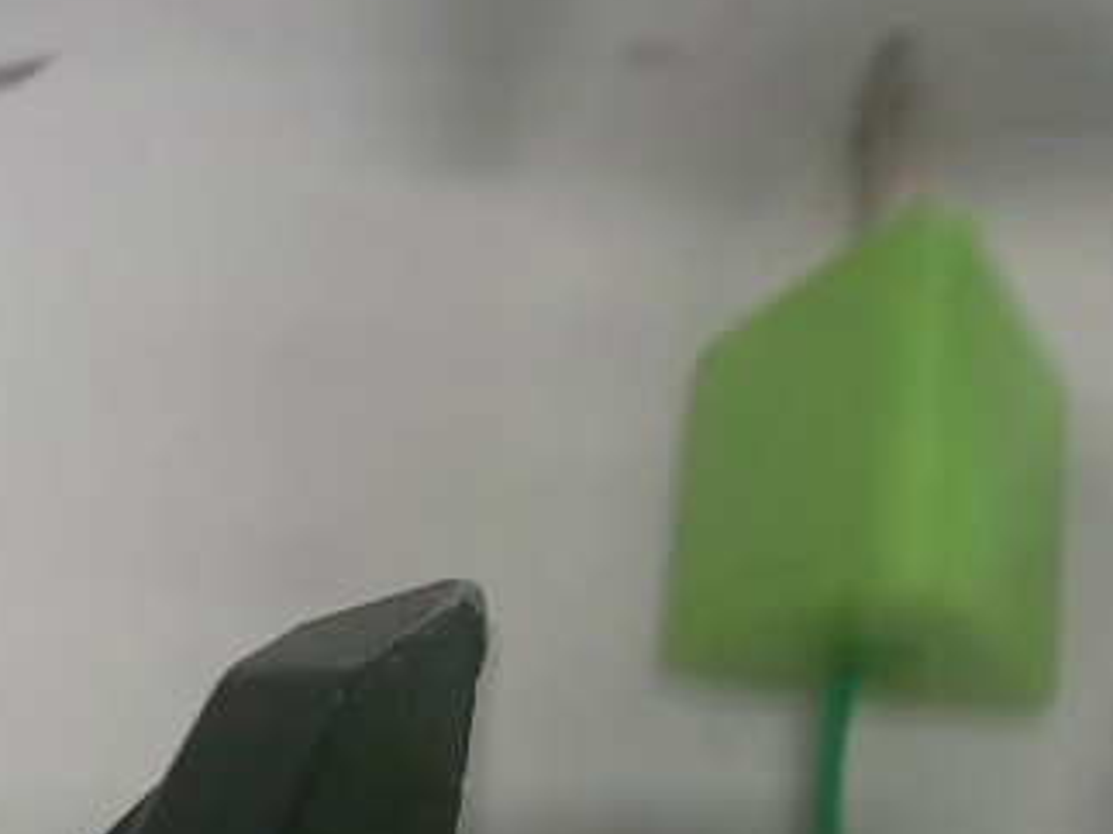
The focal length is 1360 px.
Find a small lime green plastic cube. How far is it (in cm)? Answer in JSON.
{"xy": [880, 473], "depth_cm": 9.5}
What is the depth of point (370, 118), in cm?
13.4
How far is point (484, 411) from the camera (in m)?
0.120
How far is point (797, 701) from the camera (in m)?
0.110
